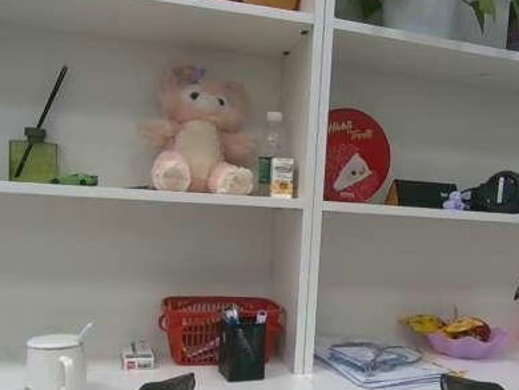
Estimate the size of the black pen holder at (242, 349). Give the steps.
Actual size ≈ 11.6 cm
Edges: (242, 320), (242, 381)
Size in pixels = 381 - 320 = 61 px
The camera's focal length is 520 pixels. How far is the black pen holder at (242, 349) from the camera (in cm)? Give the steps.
Depth = focal length × actual size / size in pixels = 520 × 11.6 / 61 = 98.9 cm
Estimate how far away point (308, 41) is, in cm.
100.5
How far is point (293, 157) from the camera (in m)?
1.084
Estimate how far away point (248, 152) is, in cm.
109.8
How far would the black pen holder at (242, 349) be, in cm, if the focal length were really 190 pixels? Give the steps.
Depth = focal length × actual size / size in pixels = 190 × 11.6 / 61 = 36.1 cm
